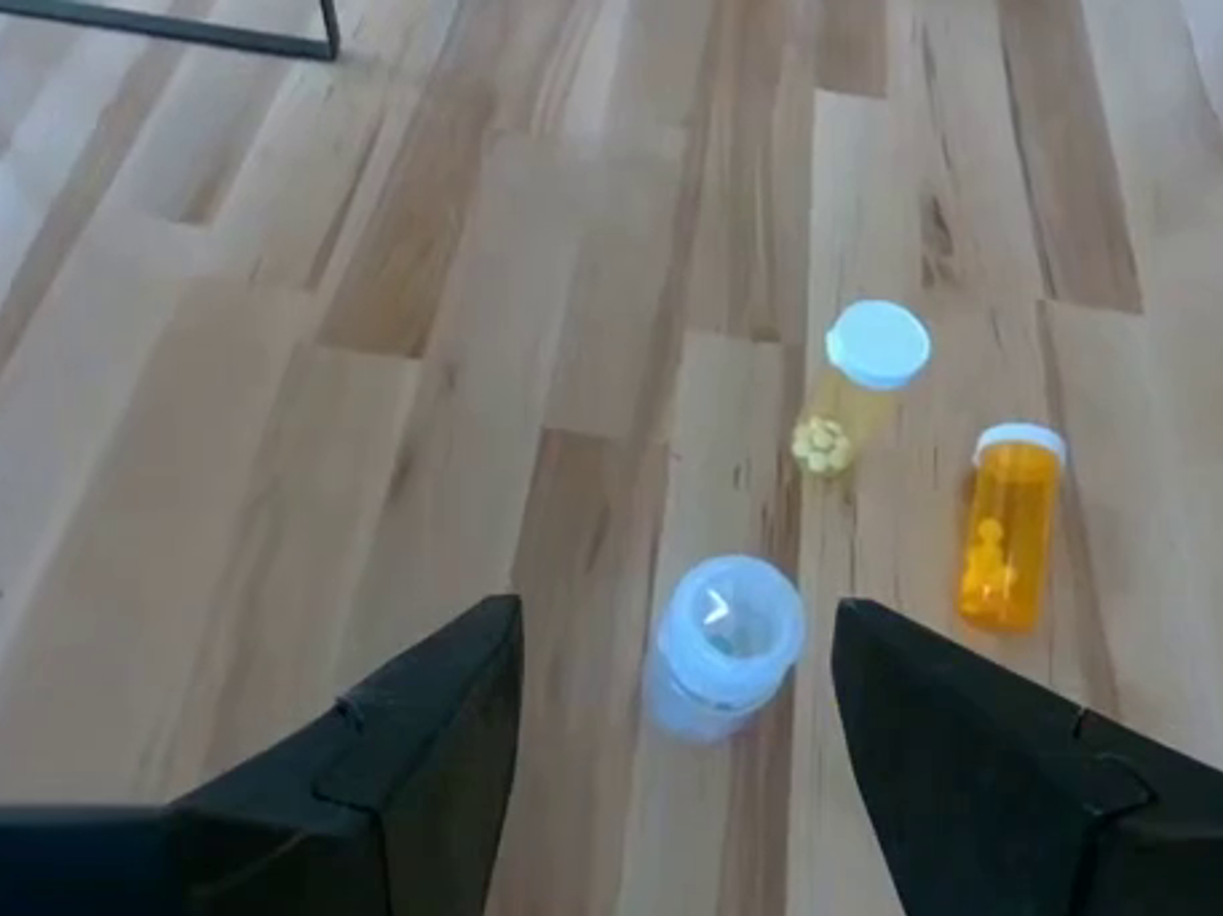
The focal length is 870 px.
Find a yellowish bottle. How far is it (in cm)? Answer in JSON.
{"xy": [1023, 453], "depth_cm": 27.2}
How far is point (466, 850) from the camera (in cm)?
7.8
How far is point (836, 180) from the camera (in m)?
0.35
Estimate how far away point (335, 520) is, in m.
0.27
